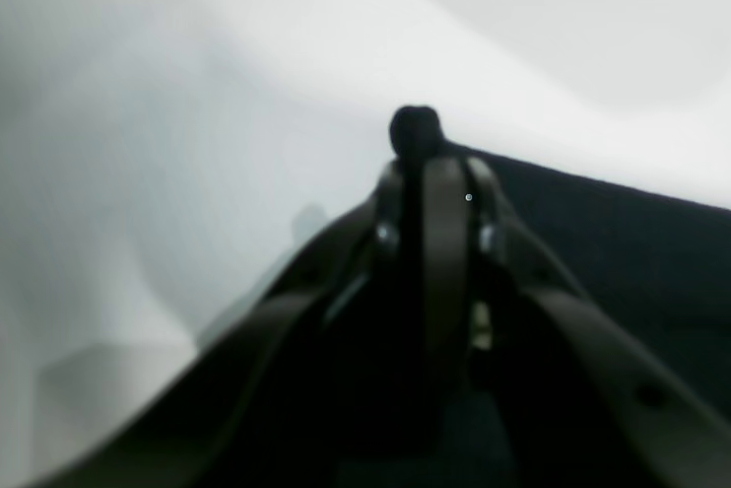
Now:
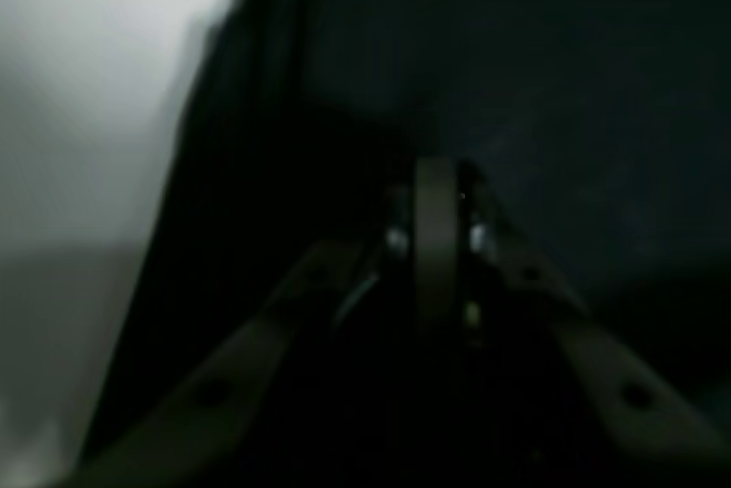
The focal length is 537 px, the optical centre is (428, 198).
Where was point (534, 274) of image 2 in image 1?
on the gripper
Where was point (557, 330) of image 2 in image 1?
on the gripper
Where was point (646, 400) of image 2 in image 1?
on the gripper
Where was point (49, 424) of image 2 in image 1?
out of view
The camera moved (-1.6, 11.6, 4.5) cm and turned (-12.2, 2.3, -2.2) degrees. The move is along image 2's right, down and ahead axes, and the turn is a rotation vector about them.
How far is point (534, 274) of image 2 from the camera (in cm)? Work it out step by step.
In image 1: it moves with the camera, so can't triangulate
Depth ≈ 8.6 cm
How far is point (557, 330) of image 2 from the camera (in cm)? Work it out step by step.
In image 1: it moves with the camera, so can't triangulate
Depth ≈ 7.2 cm
